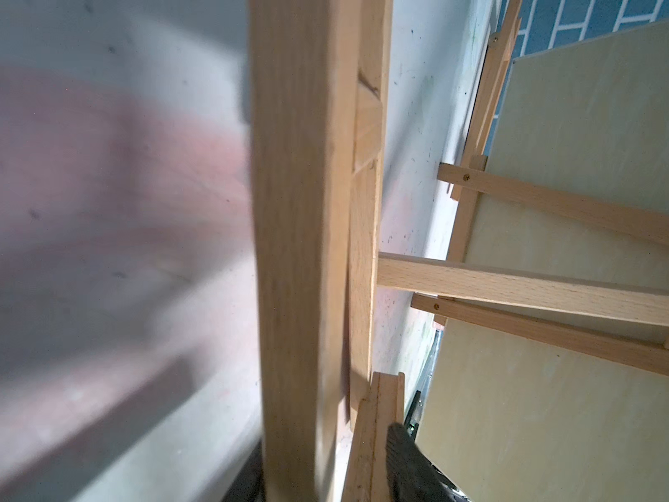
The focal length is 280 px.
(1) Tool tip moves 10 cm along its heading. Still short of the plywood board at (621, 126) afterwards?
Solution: Yep.
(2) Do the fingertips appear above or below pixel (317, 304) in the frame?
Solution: Below.
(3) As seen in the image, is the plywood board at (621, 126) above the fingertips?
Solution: Yep.
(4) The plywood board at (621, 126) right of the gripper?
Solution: Yep.
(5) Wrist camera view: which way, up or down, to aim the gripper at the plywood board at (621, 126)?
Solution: Up.
